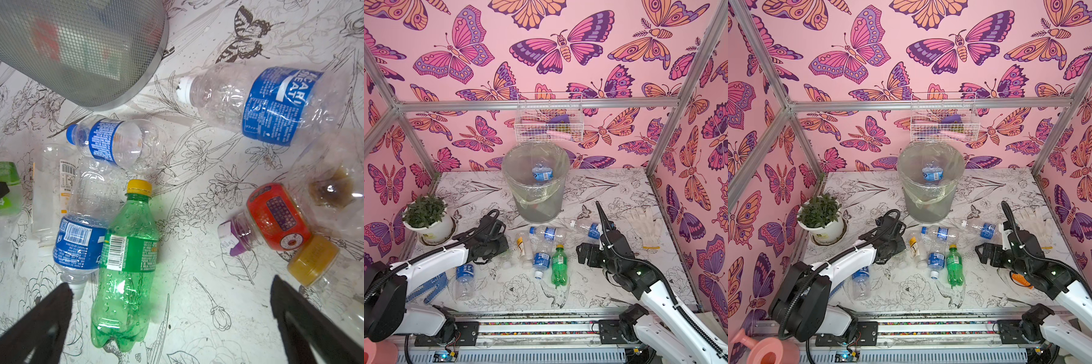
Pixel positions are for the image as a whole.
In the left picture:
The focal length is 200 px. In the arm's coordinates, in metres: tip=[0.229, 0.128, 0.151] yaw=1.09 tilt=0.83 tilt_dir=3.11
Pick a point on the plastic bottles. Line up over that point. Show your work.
Plastic bottles: pixel (126, 252)
Spot straight below the gripper: (228, 263)
Error right in the picture ~ -0.089 m
Error up in the picture ~ 0.010 m
Picture right, in the arm's axes = (cos(yaw), sin(yaw)) = (cos(1.09), sin(1.09)) = (0.462, 0.887)
Picture up, in the arm's axes = (-sin(yaw), cos(yaw)) = (-0.887, 0.462)
Move = error right * picture right + error up * picture up = -0.089 * (0.462, 0.887) + 0.010 * (-0.887, 0.462) = (-0.050, -0.074) m
Goal = tip + move = (0.229, 0.128) + (-0.050, -0.074) = (0.179, 0.054) m
Length of the move = sqrt((-0.050)**2 + (-0.074)**2) = 0.089 m
Lined up already (within 0.02 m)? 0.089 >= 0.02, so no
